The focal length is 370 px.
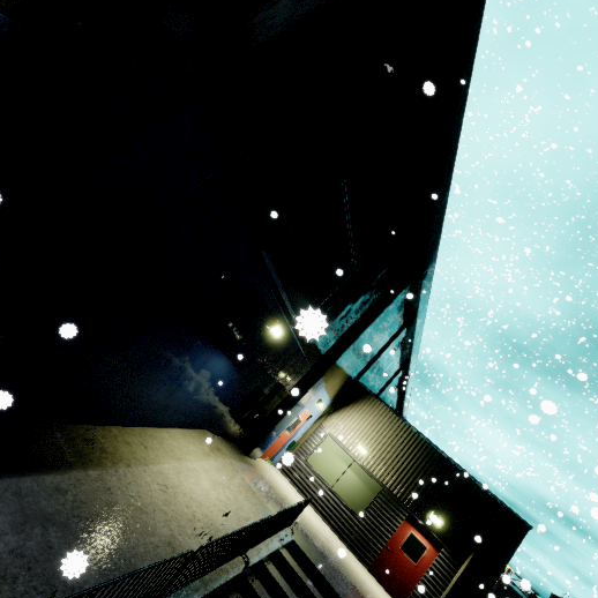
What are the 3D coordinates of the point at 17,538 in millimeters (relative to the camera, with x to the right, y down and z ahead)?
(-3171, 2732, 4319)

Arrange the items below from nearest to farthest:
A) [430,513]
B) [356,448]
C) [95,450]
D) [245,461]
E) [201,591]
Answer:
[201,591]
[95,450]
[245,461]
[430,513]
[356,448]

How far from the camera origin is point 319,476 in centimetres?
1510

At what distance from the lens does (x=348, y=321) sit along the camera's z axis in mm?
13072

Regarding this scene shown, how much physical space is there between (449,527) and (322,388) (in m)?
6.77

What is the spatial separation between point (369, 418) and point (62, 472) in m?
12.4

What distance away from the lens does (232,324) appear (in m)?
8.31

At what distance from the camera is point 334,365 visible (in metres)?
13.1

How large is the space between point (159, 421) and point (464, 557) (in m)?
11.8

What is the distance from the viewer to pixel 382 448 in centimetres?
1506

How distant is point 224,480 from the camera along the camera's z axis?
8502mm

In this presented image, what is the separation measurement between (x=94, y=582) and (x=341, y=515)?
38.3ft

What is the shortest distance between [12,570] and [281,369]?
25.7 ft

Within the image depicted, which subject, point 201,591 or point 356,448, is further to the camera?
point 356,448

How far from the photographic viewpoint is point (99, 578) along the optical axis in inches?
179

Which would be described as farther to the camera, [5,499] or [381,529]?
[381,529]

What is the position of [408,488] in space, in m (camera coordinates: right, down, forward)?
(4.28, 7.43, 14.14)

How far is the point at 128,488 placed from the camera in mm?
6201

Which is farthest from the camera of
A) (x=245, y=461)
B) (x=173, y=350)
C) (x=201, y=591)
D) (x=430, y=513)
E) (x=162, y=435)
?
(x=430, y=513)

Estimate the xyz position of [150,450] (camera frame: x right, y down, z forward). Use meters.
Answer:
(-2.95, 3.08, 7.55)

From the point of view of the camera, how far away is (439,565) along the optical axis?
41.9ft

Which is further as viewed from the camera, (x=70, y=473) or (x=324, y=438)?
(x=324, y=438)

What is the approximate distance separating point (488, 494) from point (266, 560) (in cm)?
1005
